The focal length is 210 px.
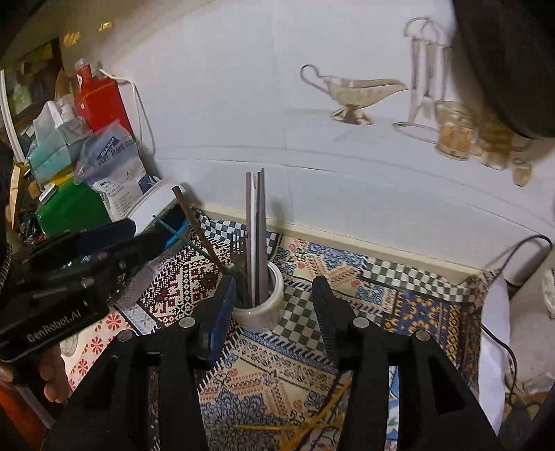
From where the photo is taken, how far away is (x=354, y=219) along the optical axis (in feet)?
1.151

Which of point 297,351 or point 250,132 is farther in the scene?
point 250,132

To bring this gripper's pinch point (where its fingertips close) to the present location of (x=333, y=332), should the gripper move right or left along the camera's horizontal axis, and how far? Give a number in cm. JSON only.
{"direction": "right", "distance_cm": 2.4}

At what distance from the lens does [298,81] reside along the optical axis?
0.231 metres

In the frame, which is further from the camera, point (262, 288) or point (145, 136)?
point (145, 136)

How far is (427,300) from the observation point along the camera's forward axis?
300 millimetres

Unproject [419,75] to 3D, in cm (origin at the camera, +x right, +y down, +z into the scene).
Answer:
(17.2, -17.8, 15.4)

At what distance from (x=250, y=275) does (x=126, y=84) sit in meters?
0.514

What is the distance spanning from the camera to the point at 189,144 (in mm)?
396

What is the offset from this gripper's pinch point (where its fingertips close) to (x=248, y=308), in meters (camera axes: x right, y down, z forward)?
(-0.035, 0.082, 0.178)

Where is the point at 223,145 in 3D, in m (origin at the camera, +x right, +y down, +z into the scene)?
(-0.088, -0.153, 0.365)

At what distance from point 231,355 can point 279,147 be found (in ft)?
1.111

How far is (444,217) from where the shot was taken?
258mm

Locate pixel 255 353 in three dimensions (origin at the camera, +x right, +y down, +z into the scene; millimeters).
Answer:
(-24, 194, 294)

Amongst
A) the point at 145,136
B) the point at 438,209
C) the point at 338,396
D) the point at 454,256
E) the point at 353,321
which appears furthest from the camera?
the point at 145,136

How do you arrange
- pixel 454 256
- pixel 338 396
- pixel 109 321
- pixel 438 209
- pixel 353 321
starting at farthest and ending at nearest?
1. pixel 109 321
2. pixel 454 256
3. pixel 438 209
4. pixel 338 396
5. pixel 353 321

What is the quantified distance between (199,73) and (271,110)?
144mm

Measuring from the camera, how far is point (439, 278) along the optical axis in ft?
1.023

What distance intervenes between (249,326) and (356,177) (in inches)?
10.80

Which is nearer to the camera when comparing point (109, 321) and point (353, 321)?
point (353, 321)

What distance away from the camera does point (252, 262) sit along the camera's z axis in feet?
0.997

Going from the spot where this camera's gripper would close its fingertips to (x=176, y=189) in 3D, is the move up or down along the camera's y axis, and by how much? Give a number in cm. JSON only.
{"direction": "up", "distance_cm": 8.1}

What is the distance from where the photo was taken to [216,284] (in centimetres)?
37.9

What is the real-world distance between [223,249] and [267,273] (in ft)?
0.620

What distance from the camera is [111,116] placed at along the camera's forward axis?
14.39 inches

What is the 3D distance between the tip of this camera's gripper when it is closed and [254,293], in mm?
190

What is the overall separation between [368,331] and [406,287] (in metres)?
0.338
